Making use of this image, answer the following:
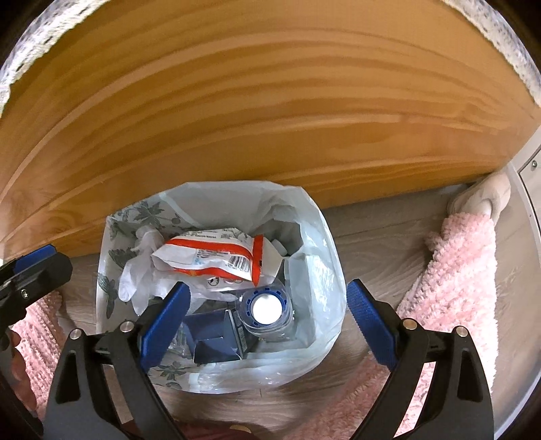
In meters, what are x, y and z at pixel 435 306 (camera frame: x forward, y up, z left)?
(0.176, -0.099, -0.200)

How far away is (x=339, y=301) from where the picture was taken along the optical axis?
6.05 inches

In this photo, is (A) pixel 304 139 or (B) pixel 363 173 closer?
(A) pixel 304 139

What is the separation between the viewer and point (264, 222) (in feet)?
0.836

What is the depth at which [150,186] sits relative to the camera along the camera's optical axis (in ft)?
0.636

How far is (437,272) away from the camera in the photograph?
0.721 ft

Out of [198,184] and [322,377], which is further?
[322,377]

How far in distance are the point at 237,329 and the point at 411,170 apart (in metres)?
0.321

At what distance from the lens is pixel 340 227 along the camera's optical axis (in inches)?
14.87

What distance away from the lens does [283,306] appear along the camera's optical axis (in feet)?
0.793

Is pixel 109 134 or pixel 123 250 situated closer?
pixel 109 134

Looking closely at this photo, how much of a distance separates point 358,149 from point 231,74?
15.1 cm

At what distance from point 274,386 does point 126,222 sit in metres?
0.251

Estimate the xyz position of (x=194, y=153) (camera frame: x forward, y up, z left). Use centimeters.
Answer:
(16.7, 6.2, 6.6)

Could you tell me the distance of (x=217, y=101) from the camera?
0.409 feet

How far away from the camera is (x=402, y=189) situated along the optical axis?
0.308m

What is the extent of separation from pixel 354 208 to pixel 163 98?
1.219ft
